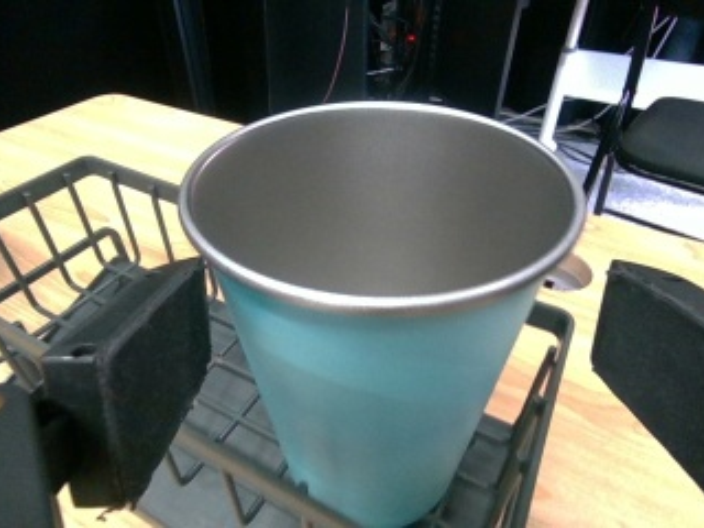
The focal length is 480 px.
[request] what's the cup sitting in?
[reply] The cup is in a dark wire basket on the wooden table.
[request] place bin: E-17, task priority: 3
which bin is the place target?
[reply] Bin E-17
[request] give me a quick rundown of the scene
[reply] A teal metal cup stands in a dark wire basket on a light wood table, with black gripper fingers on either side. Behind the table there's a dark area with some cables, and a black-seated chair at the right.
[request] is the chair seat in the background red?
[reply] No, the seat is black.
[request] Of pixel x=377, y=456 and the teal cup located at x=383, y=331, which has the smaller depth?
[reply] Going with the teal cup located at x=383, y=331.
